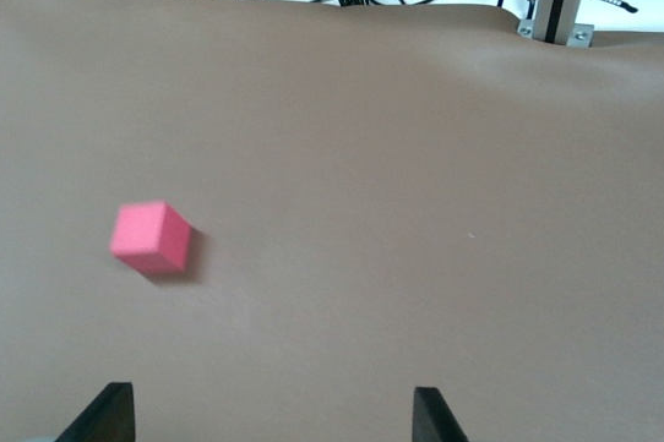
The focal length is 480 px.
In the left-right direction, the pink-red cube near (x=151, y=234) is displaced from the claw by 6.1 inches left.
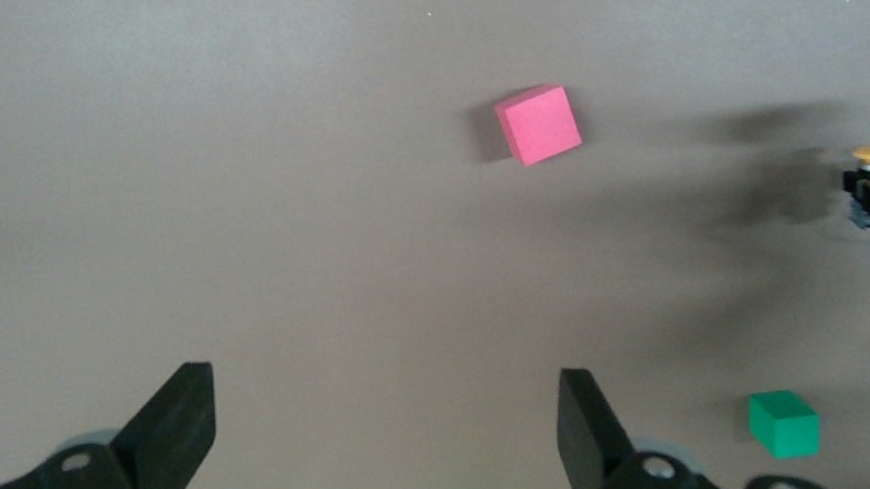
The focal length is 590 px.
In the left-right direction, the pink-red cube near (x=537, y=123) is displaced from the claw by 4.6 inches right.
